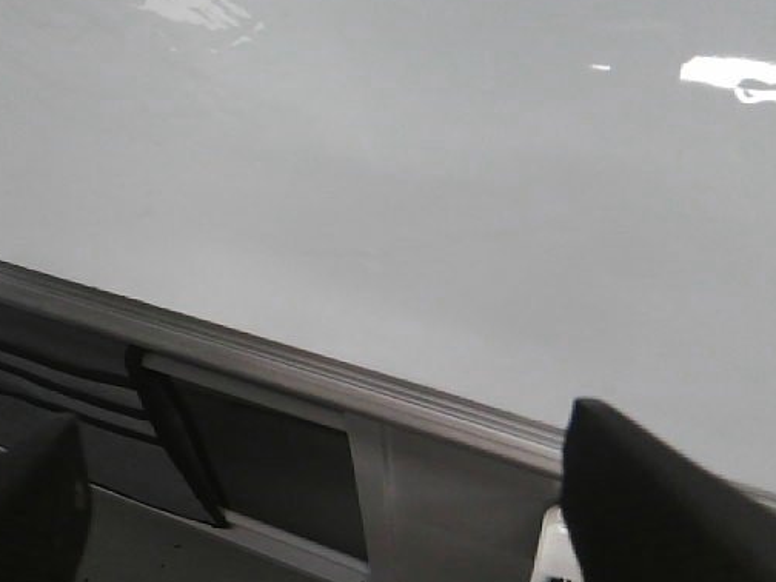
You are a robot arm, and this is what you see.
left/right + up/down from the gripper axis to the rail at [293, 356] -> Go 1 centimetre to the left and 8 centimetres down.
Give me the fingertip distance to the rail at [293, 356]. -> The rail at [293, 356] is 20 centimetres away.
